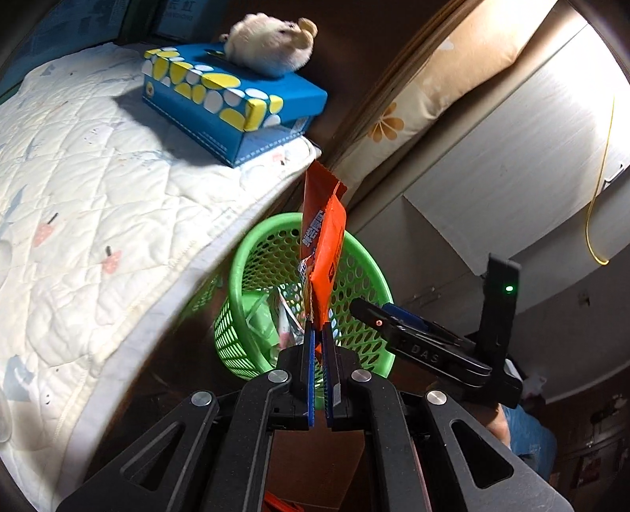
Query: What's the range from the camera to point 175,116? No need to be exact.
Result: Around 23cm.
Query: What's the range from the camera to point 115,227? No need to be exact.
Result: Around 16cm.
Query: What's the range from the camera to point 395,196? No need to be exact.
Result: Around 64cm.
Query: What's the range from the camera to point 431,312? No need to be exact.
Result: Around 88cm.
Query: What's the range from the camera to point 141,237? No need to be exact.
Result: Around 17cm.
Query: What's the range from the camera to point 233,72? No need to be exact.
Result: Around 21cm.
